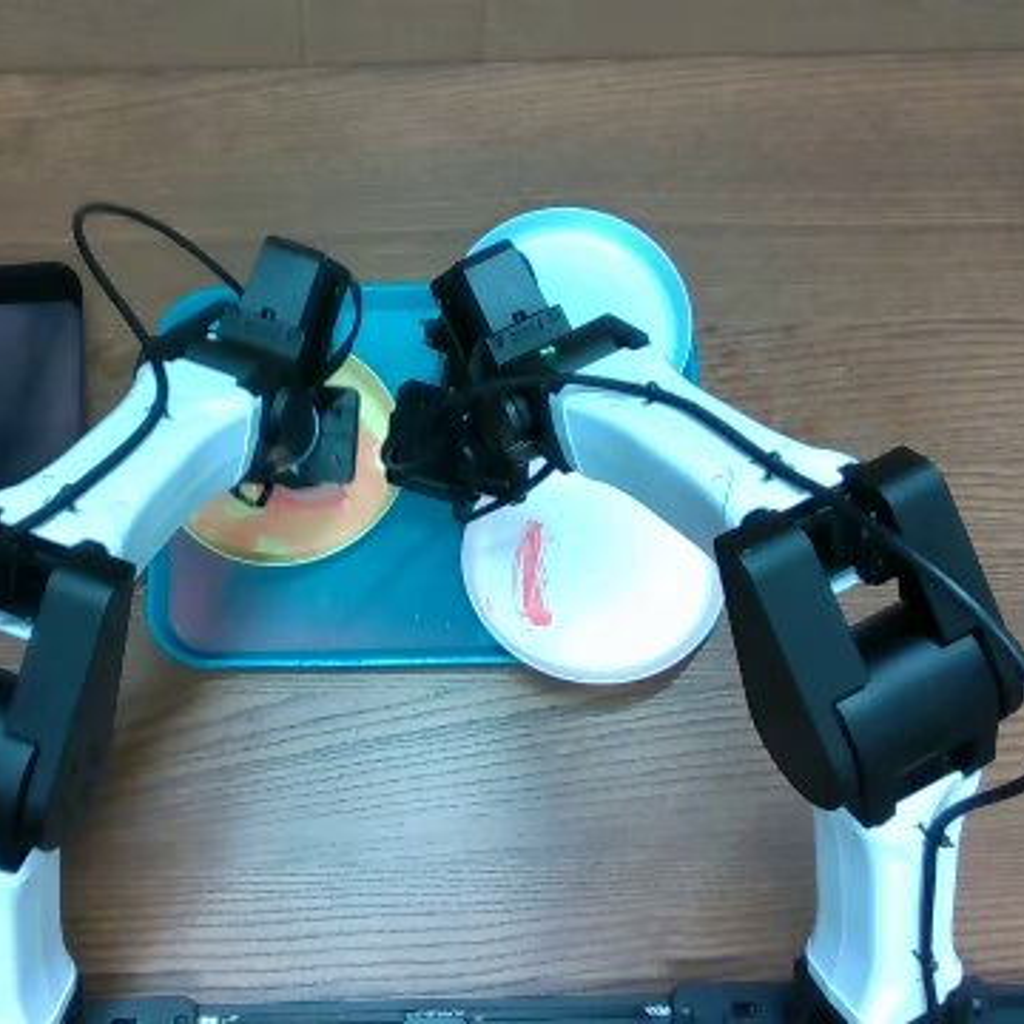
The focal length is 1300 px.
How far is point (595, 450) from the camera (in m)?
0.662
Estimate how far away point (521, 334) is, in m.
0.756
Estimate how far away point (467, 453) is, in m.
0.827
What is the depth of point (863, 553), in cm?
55.2
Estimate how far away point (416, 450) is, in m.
0.848
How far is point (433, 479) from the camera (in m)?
0.849
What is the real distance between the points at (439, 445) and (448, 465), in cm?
1.4
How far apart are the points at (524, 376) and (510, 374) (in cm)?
2.2
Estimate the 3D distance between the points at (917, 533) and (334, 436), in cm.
41.5
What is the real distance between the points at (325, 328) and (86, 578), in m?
0.322
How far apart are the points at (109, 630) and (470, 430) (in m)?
0.375
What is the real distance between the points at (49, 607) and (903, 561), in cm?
35.3
